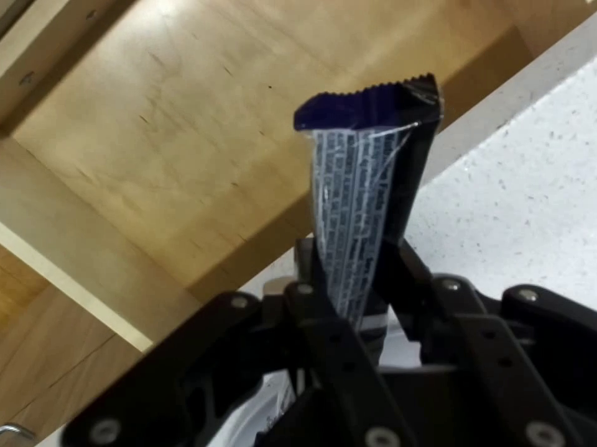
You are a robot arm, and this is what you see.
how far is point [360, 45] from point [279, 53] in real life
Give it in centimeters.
6.0 cm
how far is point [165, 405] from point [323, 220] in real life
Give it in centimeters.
7.5 cm
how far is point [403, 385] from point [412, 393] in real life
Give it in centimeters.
0.3 cm
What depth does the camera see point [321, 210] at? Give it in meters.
0.141 m
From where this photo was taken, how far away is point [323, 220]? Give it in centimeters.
14.3 cm
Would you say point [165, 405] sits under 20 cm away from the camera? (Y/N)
Y
